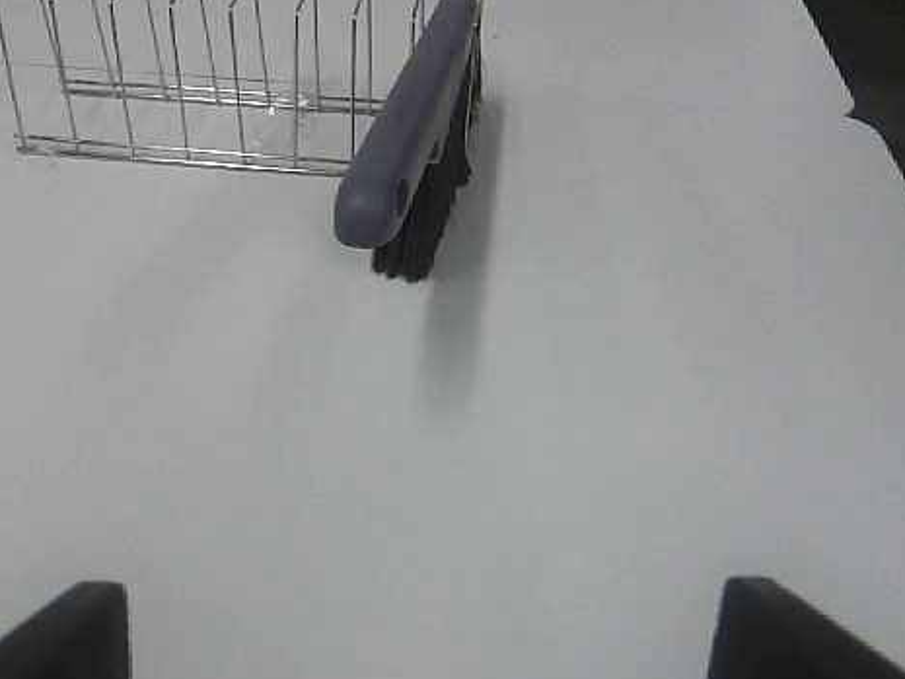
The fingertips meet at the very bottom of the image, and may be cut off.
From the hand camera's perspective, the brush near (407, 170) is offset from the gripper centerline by one centimetre up.
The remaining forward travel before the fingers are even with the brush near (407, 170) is thirty-three centimetres.
